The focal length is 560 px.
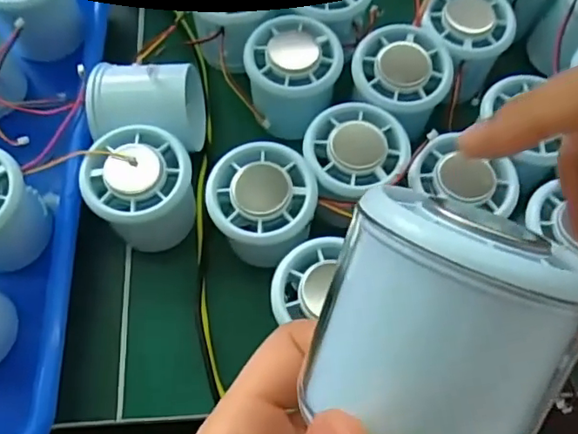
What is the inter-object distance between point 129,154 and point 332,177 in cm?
10.8

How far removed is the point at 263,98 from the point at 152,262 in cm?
12.1

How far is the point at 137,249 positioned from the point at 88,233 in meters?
0.030

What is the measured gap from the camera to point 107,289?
0.322 metres

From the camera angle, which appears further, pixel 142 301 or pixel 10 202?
pixel 142 301

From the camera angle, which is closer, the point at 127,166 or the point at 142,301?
the point at 127,166

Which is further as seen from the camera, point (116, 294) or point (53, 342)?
point (116, 294)

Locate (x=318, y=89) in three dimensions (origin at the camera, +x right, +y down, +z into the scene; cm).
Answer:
(1.7, -7.3, 32.2)

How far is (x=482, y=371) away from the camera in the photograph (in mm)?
114

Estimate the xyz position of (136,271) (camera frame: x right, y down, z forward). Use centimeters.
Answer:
(-9.0, 3.2, 32.9)

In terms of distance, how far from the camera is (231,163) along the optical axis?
29.6cm

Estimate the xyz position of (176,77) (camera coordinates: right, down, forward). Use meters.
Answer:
(-0.063, -0.078, 0.314)

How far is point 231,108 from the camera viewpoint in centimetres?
36.9

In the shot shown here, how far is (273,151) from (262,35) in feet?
0.252

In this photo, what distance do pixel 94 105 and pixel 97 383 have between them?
0.152m

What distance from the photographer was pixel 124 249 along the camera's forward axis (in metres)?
0.330

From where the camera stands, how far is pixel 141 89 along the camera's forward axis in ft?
1.025

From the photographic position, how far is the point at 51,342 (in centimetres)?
28.2

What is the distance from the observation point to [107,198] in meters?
0.287

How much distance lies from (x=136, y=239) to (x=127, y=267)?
0.018m

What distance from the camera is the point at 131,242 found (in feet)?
1.087
